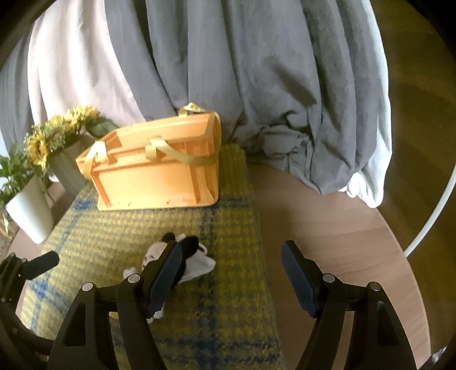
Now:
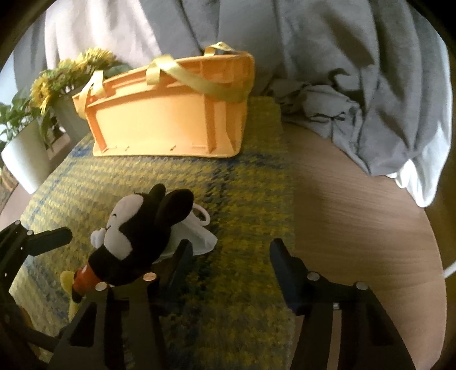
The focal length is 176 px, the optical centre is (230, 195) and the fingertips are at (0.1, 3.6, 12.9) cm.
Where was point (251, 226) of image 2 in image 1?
[234, 250]
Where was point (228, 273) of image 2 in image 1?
[226, 281]
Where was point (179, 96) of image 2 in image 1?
[170, 165]
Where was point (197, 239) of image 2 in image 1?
[203, 264]
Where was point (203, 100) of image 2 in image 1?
[189, 168]
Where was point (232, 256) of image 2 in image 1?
[226, 270]
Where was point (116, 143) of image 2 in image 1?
[119, 199]
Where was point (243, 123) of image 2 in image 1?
[217, 174]
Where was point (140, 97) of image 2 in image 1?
[139, 165]
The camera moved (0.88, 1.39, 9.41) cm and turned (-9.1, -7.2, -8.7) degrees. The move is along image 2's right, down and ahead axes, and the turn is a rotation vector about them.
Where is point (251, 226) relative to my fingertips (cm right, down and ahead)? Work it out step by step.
In image 1: (234, 250)
Lens distortion: small
Corrected for the turn = (234, 250) rotated by (9.1, 7.2, 8.7) degrees = (250, 223)
Disparity in y = 223 - 226 = -3 px, too small to triangulate
Depth by eye ≈ 16.9 cm
Right of the camera = (x - centre x) · depth / focal length = (251 - 230) · 16.9 / 176 = 2.0 cm
Down from the camera = (y - centre y) · depth / focal length = (226 - 195) · 16.9 / 176 = 3.0 cm
Offset = (right, down, depth) - fingertips = (2.0, 3.0, 16.9) - (0.1, 3.6, 12.9) = (1.9, -0.6, 4.0) cm
Between the fingers? no
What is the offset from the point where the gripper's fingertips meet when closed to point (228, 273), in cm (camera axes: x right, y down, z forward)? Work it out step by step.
In image 1: (226, 281)
Lens distortion: too large to triangulate
Depth by eye ≈ 13.7 cm
Right of the camera ≈ -0.2 cm
Down from the camera ≈ 6.5 cm
Offset = (right, down, depth) - fingertips = (-0.2, 6.5, 13.7) - (0.1, 3.6, 12.9) = (-0.3, 2.9, 0.8) cm
Between the fingers? no
